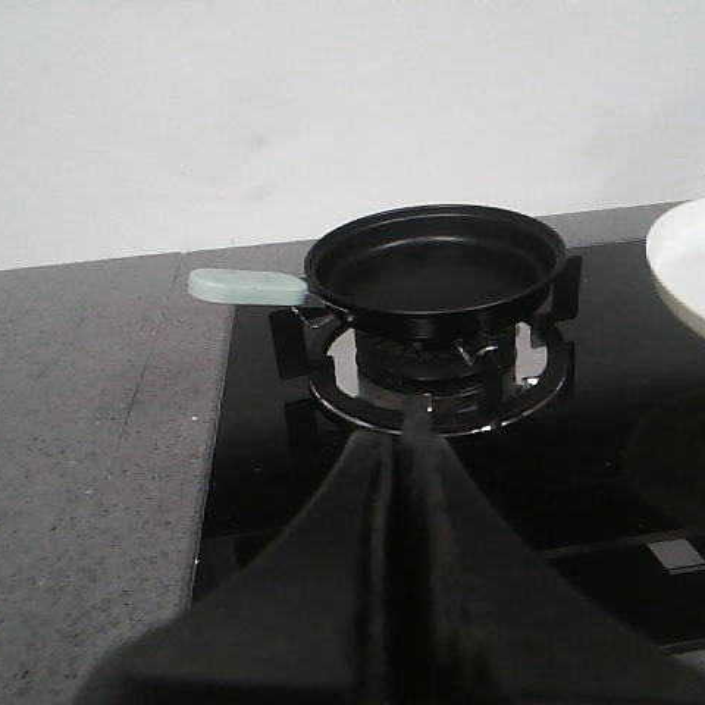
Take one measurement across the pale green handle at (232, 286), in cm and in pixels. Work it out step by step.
Actual size ~ 6.2 cm
Endpoints: (188, 284), (305, 290)
Size in pixels = sqrt((305 - 188)**2 + (290 - 284)**2) = 117 px
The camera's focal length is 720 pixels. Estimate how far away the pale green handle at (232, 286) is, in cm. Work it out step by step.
Distance = focal length * actual size / size in pixels = 720 * 6.2 / 117 = 38.2 cm
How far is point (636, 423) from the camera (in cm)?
43.5
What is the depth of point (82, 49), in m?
0.62
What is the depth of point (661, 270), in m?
0.41
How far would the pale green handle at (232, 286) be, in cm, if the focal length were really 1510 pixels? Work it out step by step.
Distance = focal length * actual size / size in pixels = 1510 * 6.2 / 117 = 80.0 cm
